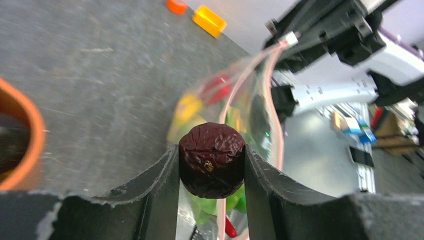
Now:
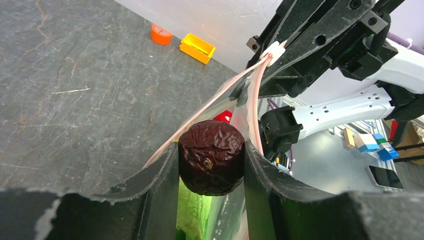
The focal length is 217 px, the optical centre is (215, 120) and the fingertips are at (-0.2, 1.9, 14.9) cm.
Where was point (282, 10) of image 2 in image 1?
[298, 5]
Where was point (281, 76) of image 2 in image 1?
[289, 58]
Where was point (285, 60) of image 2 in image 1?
[295, 46]
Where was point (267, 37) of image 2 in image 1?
[283, 23]
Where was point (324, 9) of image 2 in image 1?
[331, 10]
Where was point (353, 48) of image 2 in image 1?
[350, 40]
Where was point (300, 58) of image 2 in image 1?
[306, 47]
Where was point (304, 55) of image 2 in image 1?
[310, 45]
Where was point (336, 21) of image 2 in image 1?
[335, 22]
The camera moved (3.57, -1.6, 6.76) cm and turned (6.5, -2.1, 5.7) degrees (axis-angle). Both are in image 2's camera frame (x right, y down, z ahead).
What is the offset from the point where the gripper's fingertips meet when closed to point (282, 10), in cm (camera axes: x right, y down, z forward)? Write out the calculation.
In image 1: (298, 5)
Lens distortion: small, but the parallax is too slight for a reliable depth
Depth ≈ 19.8 cm
Right of the camera = (x - centre x) * depth / focal length = (282 - 215) * 19.8 / 217 = 6.1 cm
Down from the camera = (y - centre y) * depth / focal length = (10 - 120) * 19.8 / 217 = -10.0 cm
Offset = (right, down, depth) - fingertips = (6.1, -10.0, 19.8) - (-0.2, 1.9, 14.9) = (6.3, -11.9, 4.9) cm
Between the fingers? no
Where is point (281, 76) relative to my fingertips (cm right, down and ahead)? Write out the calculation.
In image 1: (289, 58)
Lens distortion: small, but the parallax is too slight for a reliable depth
Depth ≈ 18.5 cm
Right of the camera = (x - centre x) * depth / focal length = (281 - 215) * 18.5 / 217 = 5.6 cm
Down from the camera = (y - centre y) * depth / focal length = (76 - 120) * 18.5 / 217 = -3.8 cm
Offset = (right, down, depth) - fingertips = (5.6, -3.8, 18.5) - (-0.2, 1.9, 14.9) = (5.8, -5.7, 3.6) cm
Between the fingers? no
